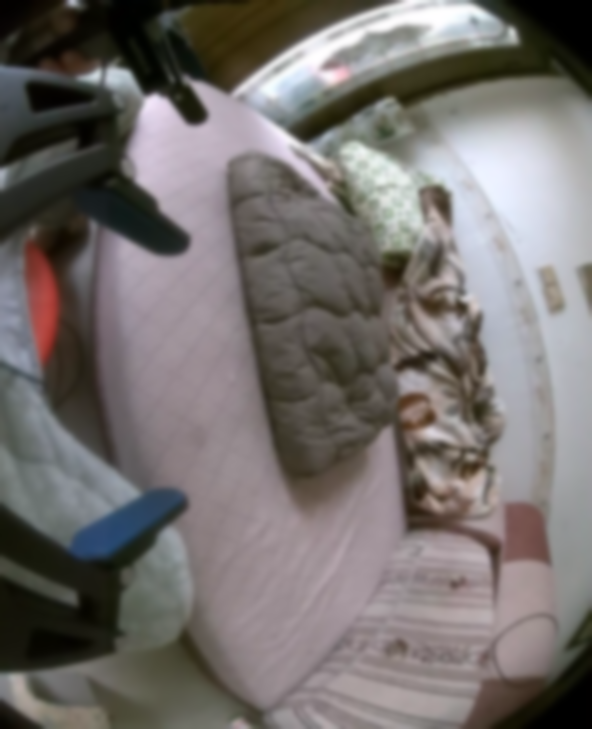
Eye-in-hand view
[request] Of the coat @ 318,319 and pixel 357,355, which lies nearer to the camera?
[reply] coat @ 318,319
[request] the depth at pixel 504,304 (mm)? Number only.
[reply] 768
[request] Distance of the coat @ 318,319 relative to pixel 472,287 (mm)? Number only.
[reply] 902
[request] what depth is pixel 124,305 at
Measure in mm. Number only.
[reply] 266
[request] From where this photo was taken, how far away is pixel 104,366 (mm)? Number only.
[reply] 251
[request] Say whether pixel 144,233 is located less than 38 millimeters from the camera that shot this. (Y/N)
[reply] N
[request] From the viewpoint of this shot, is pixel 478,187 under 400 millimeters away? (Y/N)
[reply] N
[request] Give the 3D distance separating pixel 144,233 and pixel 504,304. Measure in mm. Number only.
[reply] 1162
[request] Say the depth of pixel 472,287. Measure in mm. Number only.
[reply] 847
